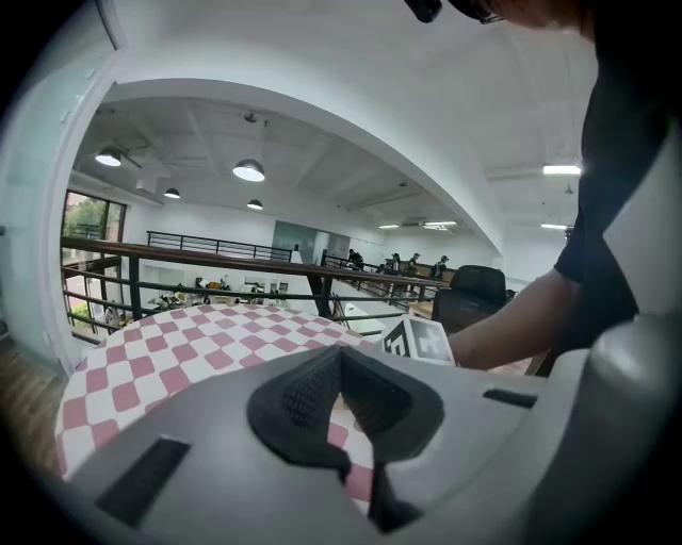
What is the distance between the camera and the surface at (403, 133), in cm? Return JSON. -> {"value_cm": 128.5}
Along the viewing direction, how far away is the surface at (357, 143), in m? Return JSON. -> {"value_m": 1.266}
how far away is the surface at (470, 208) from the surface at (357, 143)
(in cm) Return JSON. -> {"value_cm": 215.0}
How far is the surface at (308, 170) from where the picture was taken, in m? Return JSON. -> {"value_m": 4.120}
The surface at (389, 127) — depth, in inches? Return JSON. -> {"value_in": 47.2}
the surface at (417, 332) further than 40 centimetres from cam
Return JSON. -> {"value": false}
